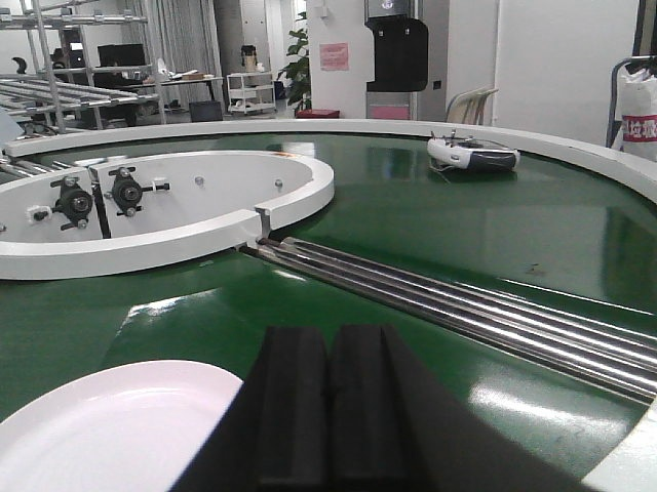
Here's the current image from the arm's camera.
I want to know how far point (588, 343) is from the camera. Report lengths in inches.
That's 16.9 inches.
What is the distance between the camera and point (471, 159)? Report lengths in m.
Close to 0.983 metres.
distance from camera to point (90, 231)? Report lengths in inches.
Roughly 41.4 inches from the viewpoint.
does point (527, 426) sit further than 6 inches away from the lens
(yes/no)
Yes
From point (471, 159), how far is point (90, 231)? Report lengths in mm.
Around 782 millimetres.
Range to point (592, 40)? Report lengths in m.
It's roughly 2.859 metres from the lens.
